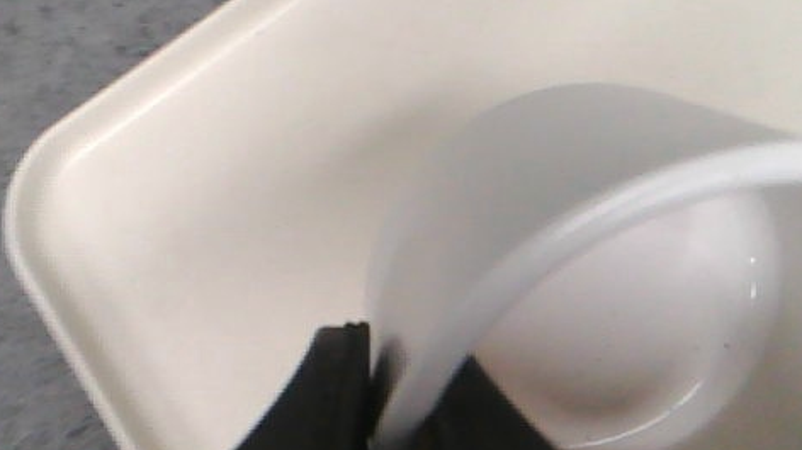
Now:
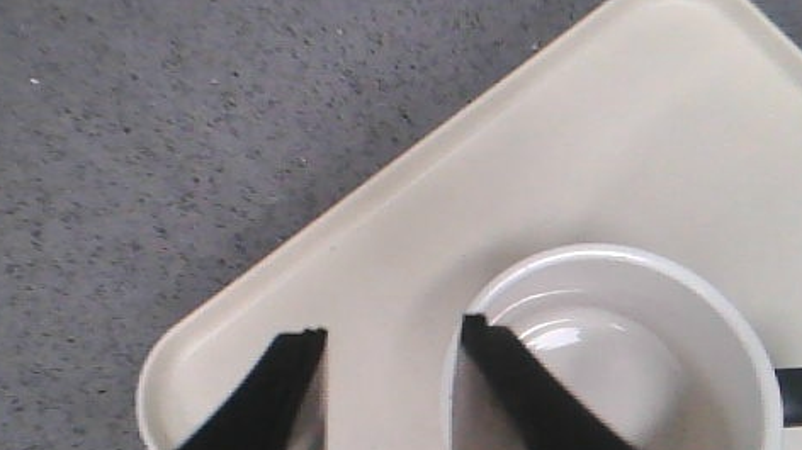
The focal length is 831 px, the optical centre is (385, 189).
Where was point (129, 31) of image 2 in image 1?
out of view
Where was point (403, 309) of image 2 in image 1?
[348, 112]
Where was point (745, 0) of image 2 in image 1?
out of view
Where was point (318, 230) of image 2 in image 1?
[242, 7]
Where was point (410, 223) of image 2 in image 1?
[360, 5]
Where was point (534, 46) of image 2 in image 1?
out of view
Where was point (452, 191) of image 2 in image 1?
out of view
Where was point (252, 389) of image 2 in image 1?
on the gripper
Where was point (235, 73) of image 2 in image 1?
out of view
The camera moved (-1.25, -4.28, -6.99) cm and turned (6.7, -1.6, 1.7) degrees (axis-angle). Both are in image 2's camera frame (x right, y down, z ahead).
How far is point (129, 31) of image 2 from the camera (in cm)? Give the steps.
Match in image 1: out of view, so can't triangulate
Estimated depth ≈ 40.3 cm
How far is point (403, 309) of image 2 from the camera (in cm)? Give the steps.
Match in image 1: (348, 112)
Lens distortion: small
With the camera's turn undone = (348, 112) rotated by (-6.7, 1.6, -1.7) degrees = (371, 210)
Disparity in y = 210 − 309 = -99 px
Pixels from centre = 210 − 189 = 21 px
Depth = (focal length × move down − pixels from centre × move ahead) / disparity = (831 × (-4.28) − 21 × (-6.99)) / (-99) = (-3556.68 − (-146.79)) / (-99) = -3409.89 / (-99) = 34.4 cm
